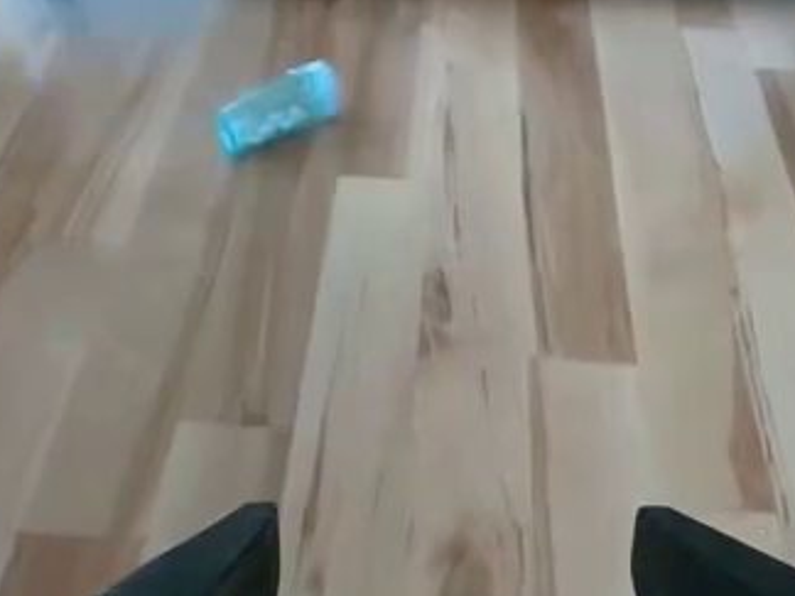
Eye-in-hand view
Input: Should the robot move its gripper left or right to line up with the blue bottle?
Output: Left.
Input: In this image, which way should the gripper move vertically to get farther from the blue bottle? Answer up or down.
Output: Down.
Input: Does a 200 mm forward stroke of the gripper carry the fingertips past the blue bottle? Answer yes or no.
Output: No.
